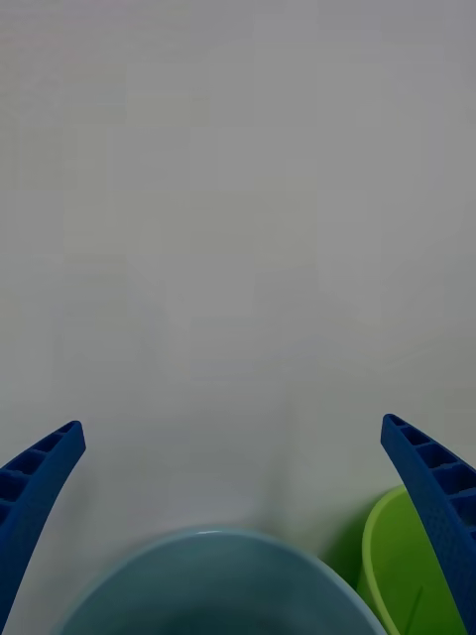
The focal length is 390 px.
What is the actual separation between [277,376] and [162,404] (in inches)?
2.54

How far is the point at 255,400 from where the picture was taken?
219mm

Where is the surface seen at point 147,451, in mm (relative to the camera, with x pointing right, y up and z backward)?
(-49, -72, -212)

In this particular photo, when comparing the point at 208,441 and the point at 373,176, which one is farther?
the point at 208,441

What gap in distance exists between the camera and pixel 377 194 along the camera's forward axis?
0.201 m

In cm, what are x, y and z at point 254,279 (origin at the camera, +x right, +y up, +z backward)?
(0.9, 2.0, -19.5)

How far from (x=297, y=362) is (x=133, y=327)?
0.301 feet

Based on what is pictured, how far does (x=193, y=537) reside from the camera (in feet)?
0.753

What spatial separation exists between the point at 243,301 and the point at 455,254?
0.129 m

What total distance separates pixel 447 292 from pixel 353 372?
0.074 metres

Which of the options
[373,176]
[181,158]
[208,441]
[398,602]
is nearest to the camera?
[181,158]

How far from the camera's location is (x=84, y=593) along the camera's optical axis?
0.198 m

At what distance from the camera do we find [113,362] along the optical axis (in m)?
0.190

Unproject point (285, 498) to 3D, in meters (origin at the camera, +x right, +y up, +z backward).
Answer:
(0.031, -0.115, -0.250)

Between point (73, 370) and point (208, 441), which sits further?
point (208, 441)

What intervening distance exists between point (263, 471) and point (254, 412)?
0.146ft

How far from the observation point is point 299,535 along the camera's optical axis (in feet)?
0.851

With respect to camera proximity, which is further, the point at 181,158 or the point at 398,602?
the point at 398,602

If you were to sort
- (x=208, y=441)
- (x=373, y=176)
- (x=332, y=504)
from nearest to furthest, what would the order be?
(x=373, y=176) < (x=208, y=441) < (x=332, y=504)

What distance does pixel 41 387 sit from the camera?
0.605 feet

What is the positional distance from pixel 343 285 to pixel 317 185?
0.054m

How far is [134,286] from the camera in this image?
0.592 ft

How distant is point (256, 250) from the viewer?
191 millimetres
